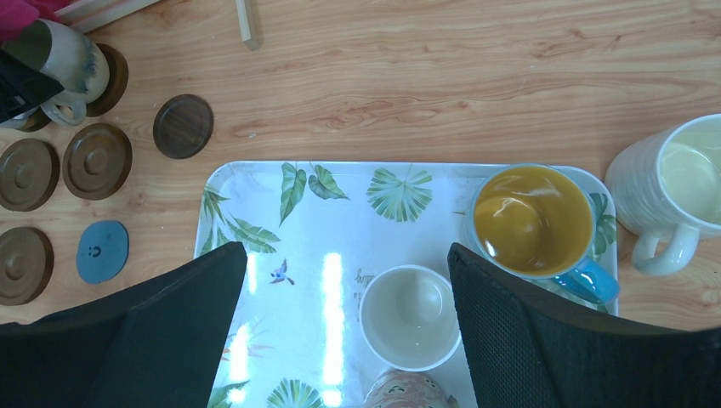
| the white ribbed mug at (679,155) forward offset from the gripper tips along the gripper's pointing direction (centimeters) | 17.2 |
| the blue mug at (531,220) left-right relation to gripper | right |
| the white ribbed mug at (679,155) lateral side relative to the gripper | right |
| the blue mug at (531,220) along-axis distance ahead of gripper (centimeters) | 13.8 |
